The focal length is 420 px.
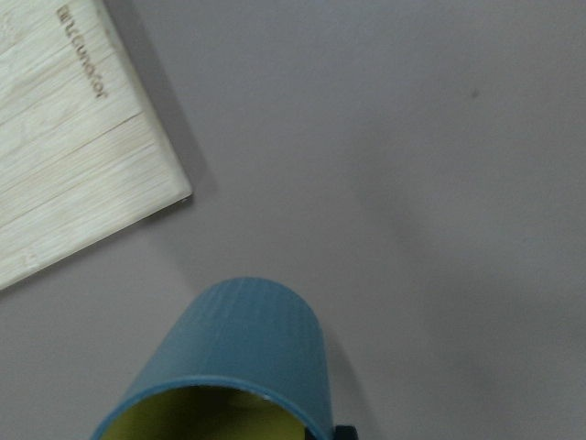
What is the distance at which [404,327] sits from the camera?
28.8 cm

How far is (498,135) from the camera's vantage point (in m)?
0.258

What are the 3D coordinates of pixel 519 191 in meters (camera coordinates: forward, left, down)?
(0.259, -0.138, -0.017)

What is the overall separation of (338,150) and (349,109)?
0.027 meters

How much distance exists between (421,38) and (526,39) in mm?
60

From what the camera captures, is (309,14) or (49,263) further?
(49,263)

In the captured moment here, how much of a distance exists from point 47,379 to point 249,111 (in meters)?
0.292

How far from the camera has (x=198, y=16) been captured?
290mm

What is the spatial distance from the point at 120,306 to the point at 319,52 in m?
0.245

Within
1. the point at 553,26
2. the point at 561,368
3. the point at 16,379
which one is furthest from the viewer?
the point at 16,379

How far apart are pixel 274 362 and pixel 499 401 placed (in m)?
0.202

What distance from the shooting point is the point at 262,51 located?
0.284 meters

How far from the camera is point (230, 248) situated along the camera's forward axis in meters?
0.310

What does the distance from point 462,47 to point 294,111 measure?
0.110m

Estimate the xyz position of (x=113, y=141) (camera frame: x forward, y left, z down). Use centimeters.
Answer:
(30.0, 12.8, -5.5)

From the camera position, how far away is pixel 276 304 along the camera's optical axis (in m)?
0.194

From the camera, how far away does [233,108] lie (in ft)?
0.964

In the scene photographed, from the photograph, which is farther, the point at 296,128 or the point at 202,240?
the point at 202,240

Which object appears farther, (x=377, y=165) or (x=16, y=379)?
(x=16, y=379)

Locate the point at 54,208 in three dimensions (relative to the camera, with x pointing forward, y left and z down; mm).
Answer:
(320, 182, -8)

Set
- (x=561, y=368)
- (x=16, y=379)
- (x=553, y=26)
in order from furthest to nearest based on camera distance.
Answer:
1. (x=16, y=379)
2. (x=561, y=368)
3. (x=553, y=26)

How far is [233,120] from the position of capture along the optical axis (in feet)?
0.968

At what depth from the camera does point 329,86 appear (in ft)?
0.909
